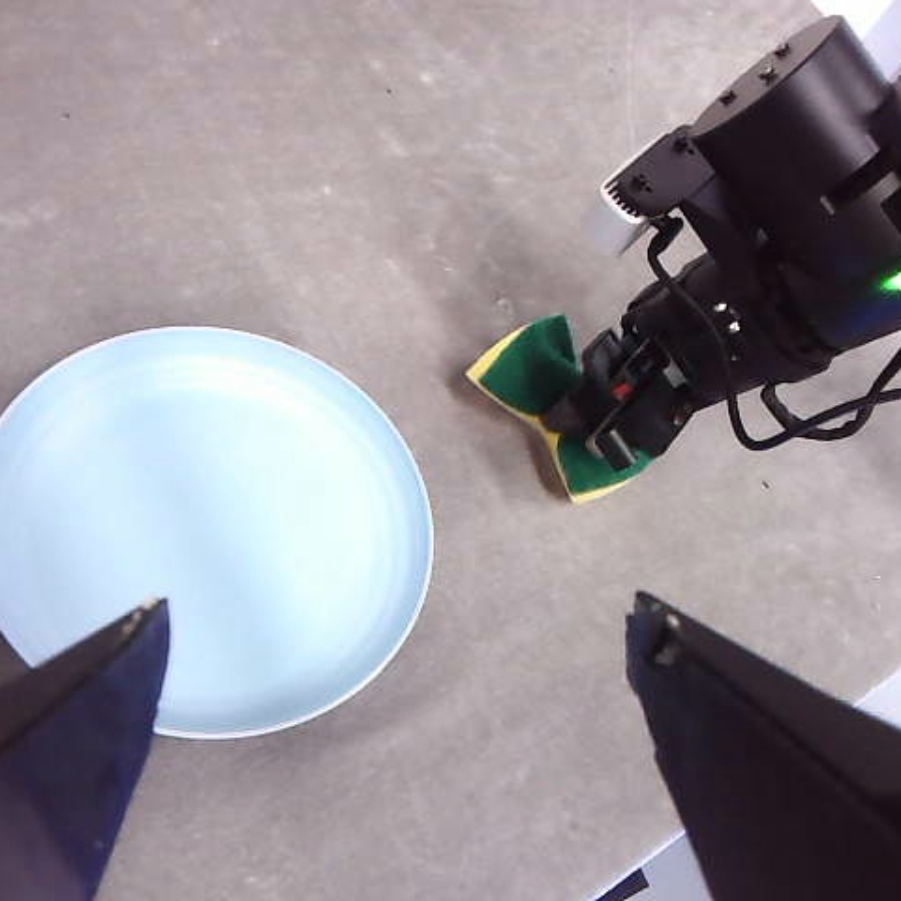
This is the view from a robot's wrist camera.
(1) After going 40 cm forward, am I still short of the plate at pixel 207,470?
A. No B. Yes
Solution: A
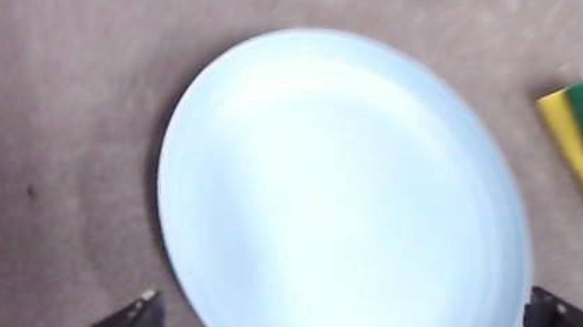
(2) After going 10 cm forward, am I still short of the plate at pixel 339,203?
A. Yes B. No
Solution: A
